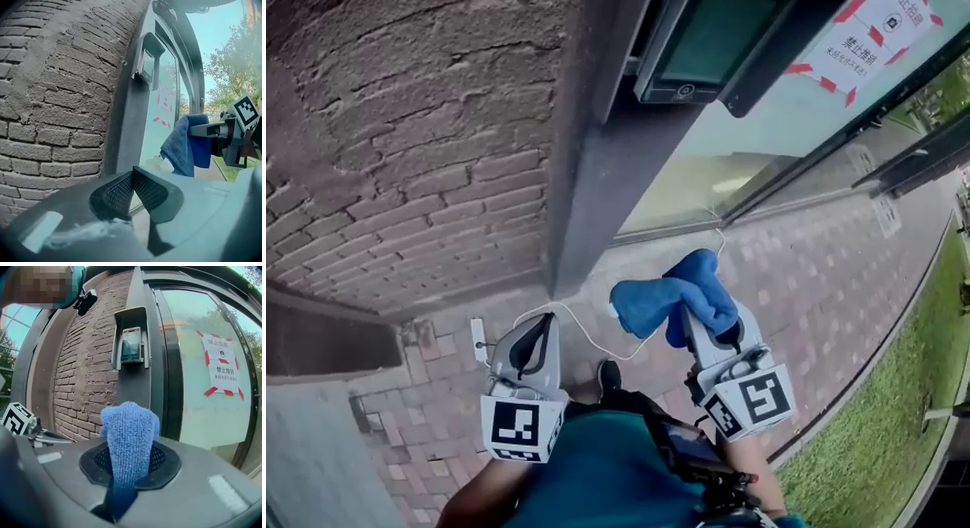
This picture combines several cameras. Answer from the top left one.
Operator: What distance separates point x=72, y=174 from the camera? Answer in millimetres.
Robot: 248 millimetres
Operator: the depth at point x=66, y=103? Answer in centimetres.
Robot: 21.7 centimetres
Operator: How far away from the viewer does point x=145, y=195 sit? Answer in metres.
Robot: 0.077 metres
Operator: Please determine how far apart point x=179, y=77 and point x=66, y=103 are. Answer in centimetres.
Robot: 159.5 centimetres
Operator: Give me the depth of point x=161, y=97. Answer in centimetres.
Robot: 73.4 centimetres
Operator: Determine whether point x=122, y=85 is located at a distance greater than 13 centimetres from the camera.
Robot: yes
